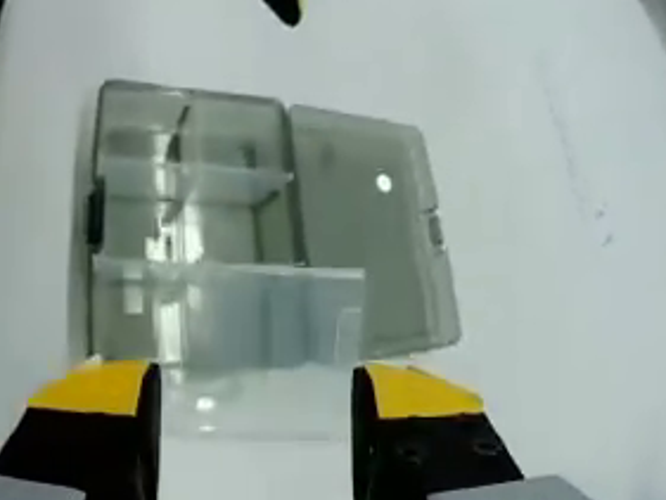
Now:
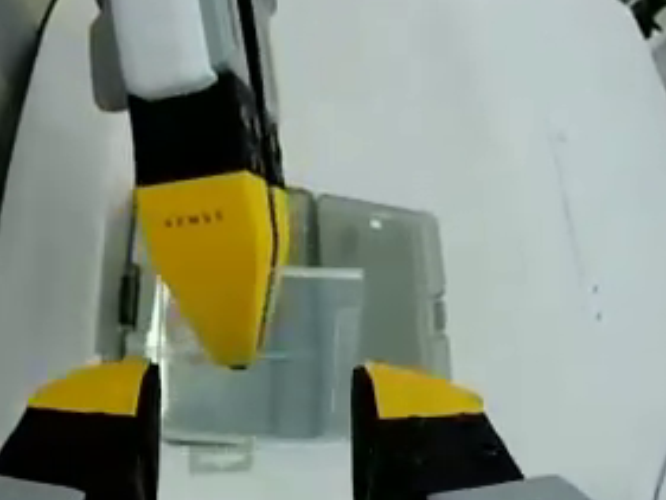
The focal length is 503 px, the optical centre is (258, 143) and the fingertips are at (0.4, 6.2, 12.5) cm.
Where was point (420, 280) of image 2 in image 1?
[410, 195]
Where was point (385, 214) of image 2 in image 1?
[365, 128]
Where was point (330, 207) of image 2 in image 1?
[304, 121]
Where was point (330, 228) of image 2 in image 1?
[306, 144]
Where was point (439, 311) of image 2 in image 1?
[434, 227]
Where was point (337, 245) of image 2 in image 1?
[315, 162]
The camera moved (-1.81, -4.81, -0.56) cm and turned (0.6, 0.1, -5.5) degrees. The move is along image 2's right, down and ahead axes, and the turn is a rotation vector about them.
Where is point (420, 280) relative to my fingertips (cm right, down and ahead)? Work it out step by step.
Same point in image 1: (410, 195)
Lens distortion: too large to triangulate
Depth by eye ≈ 35.2 cm
Right of the camera ≈ 12.1 cm
Down from the camera ≈ 10.2 cm
Offset = (right, down, depth) - fingertips = (12.1, 10.2, 35.2) - (0.4, 6.2, 12.5) = (11.7, 4.0, 22.7) cm
Is that point where the fingertips would close? no
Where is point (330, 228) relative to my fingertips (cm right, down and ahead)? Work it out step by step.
Same point in image 1: (306, 144)
Lens distortion: small
Corrected for the turn = (306, 144) rotated by (-0.6, -0.1, 5.5) degrees = (305, 154)
Parallax in y = 154 - 228 = -74 px
Pixels from centre = 154 - 143 = 11 px
Depth = (focal length × move down - pixels from centre × move ahead) / parallax = (503 × (-4.81) - 11 × (-0.56)) / (-74) = (-2419.43 - (-6.16)) / (-74) = -2413.27 / (-74) = 32.6 cm
Right of the camera ≈ 4.8 cm
Down from the camera ≈ 5.6 cm
Offset = (right, down, depth) - fingertips = (4.8, 5.6, 32.6) - (0.4, 6.2, 12.5) = (4.4, -0.6, 20.1) cm
Is that point where the fingertips would close? no
